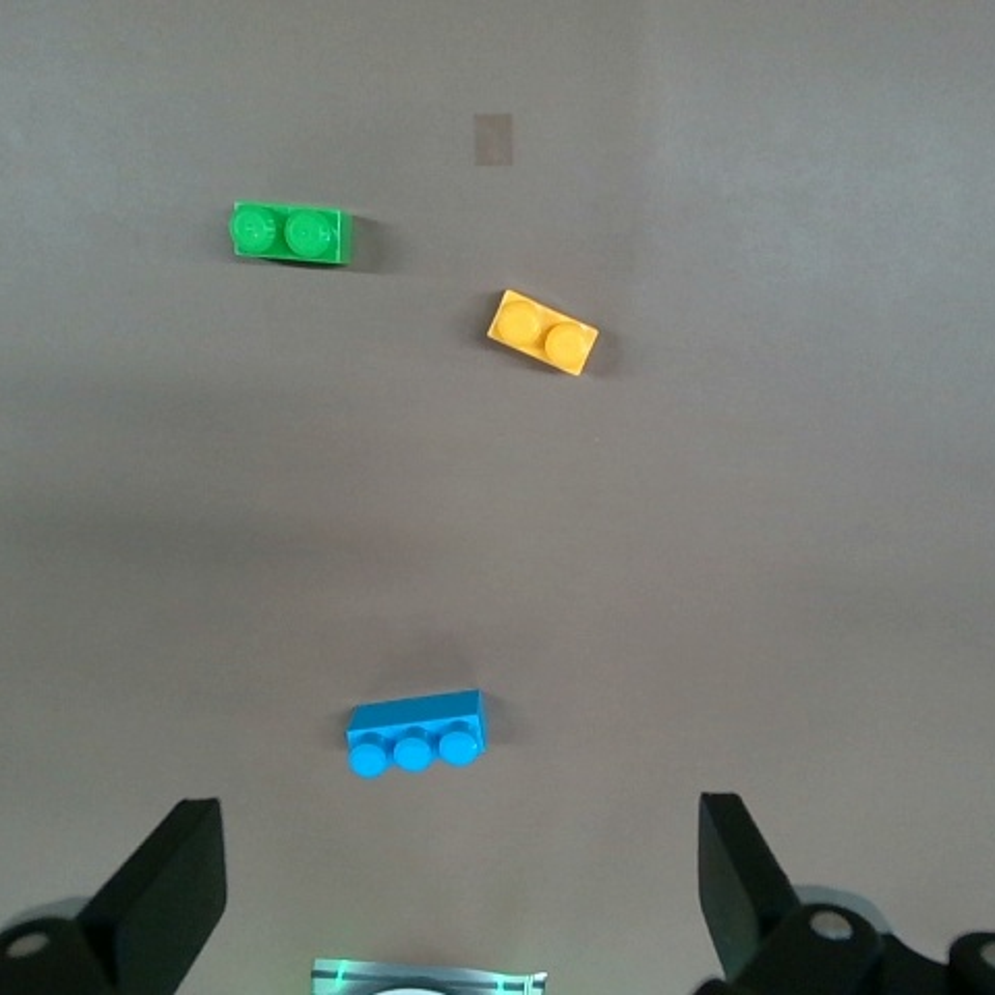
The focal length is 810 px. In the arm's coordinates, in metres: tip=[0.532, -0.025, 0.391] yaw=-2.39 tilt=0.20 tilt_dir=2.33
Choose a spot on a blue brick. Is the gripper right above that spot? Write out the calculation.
Blue brick: at (417, 730)
Where the gripper would land: (498, 433)
Error right in the image ≈ -0.062 m
Error up in the image ≈ -0.199 m
Image right, in the arm's axes = (cos(yaw), sin(yaw)) = (cos(-2.39), sin(-2.39)) = (-0.731, -0.683)
Image up, in the arm's axes = (-sin(yaw), cos(yaw)) = (0.683, -0.731)
Move = error right · image right + error up · image up = -0.062 · (-0.731, -0.683) + (-0.199) · (0.683, -0.731) = (-0.091, 0.188) m
Target = tip + move = (0.532, -0.025) + (-0.091, 0.188) = (0.441, 0.163) m
Length of the move = √((-0.091)² + 0.188²) = 0.209 m
Lined up (within 0.02 m)? 0.209 ≥ 0.02, so no
